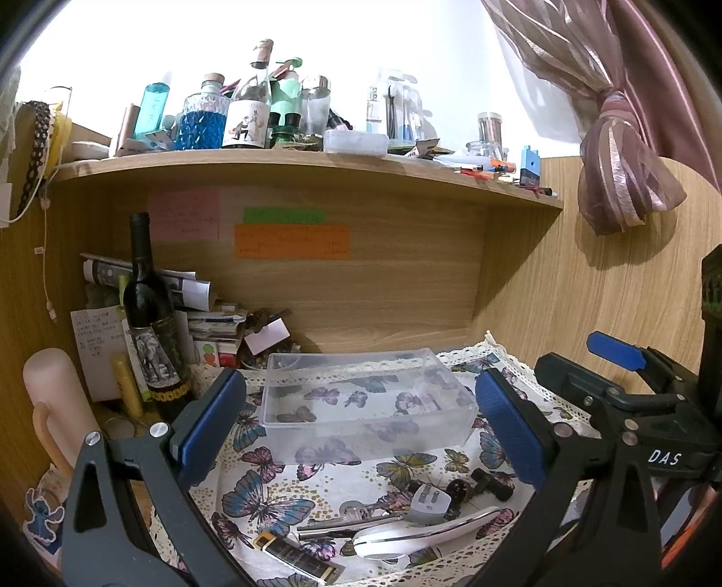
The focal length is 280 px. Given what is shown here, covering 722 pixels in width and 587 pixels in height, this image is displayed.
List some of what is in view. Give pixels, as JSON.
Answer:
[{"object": "clear bin", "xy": [366, 402]}]

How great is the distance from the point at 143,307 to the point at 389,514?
361mm

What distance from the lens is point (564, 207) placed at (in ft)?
1.22

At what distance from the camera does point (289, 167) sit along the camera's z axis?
0.27m

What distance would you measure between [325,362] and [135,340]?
28.6 cm

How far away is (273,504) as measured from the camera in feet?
0.72

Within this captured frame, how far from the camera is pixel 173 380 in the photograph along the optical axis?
29.0 centimetres

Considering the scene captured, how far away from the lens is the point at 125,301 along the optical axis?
24.8cm

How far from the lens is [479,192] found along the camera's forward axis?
0.35 m

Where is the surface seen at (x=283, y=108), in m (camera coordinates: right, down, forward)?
(-0.117, -0.275, 0.339)

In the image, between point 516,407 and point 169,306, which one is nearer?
point 516,407

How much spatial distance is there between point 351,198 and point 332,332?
0.852ft

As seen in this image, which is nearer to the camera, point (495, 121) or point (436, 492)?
point (436, 492)

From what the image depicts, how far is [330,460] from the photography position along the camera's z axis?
0.29 m

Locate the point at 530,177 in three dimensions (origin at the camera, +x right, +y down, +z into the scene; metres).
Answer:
(0.308, -0.208, 0.406)

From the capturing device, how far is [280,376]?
41.7 cm

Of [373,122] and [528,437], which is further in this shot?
[373,122]

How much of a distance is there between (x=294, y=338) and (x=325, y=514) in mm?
352
